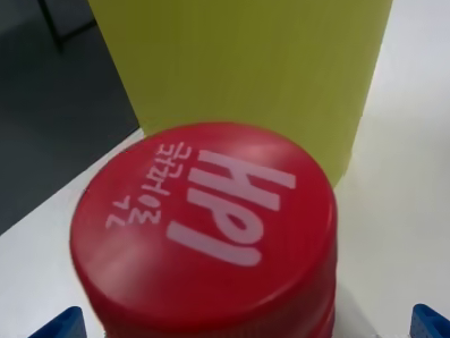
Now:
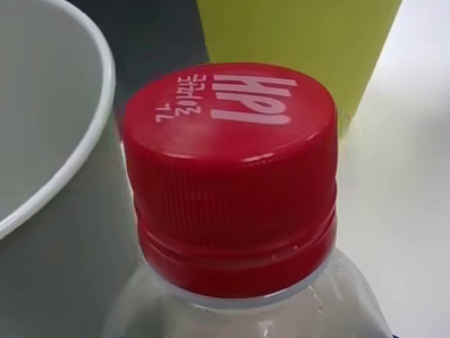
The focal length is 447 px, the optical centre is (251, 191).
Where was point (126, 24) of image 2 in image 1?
[87, 103]
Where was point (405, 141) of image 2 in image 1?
[428, 179]
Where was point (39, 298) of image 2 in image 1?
out of view
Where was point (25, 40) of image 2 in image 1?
out of view
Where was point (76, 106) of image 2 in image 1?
out of view
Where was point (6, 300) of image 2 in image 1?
out of view
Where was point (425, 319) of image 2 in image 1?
out of view
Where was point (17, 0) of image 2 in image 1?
out of view
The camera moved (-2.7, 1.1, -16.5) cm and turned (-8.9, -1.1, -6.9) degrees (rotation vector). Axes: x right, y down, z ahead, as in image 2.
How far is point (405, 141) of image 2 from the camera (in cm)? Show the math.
In image 1: (428, 179)
Lens distortion: small
With the camera's turn undone = (428, 179) rotated by (8.9, 1.1, 6.9) degrees = (445, 131)
Disparity in x = 445 − 405 = 40 px
Pixels from centre = 445 − 251 = 194 px
Depth = (focal length × move right − pixels from centre × move ahead) / disparity = (447 × (-2.7) − 194 × (-16.5)) / 40 = (-1206.9 − (-3201)) / 40 = 1994.1 / 40 = 49.9 cm
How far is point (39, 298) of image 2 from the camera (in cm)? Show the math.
In image 1: out of view, so can't triangulate
Depth by eye ≈ 24.4 cm
